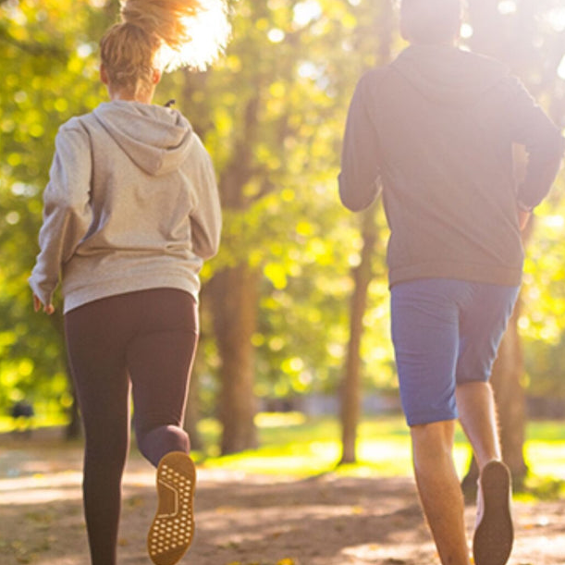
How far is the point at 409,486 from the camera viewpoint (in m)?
11.4

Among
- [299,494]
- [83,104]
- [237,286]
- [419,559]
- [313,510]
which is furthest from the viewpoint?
[237,286]

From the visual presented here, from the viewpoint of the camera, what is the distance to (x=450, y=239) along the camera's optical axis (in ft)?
11.8

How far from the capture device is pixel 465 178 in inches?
145

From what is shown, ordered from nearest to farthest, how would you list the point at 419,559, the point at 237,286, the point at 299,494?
1. the point at 419,559
2. the point at 299,494
3. the point at 237,286

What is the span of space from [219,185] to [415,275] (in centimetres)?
1528

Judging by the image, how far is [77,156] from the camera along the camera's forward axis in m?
3.75

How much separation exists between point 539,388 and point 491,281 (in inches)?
2136

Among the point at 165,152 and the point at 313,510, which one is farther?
the point at 313,510

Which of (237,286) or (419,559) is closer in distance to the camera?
(419,559)

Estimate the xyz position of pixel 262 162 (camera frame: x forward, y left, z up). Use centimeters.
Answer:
(1810, 36, 210)

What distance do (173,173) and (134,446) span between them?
24163 mm

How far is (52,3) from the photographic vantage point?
14.3m

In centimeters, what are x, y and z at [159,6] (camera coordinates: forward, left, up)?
(406, 48, 108)

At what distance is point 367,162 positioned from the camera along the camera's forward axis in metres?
3.81

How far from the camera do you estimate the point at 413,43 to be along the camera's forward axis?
3915 millimetres

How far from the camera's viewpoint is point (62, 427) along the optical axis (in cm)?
4622

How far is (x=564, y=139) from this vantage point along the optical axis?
3854 mm

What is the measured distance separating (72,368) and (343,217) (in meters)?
14.6

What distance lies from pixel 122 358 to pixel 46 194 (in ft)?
2.17

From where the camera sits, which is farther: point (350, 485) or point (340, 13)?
point (340, 13)

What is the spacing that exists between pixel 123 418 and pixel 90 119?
1128 mm

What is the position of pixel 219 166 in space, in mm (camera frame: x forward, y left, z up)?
(15815, 961, 1767)
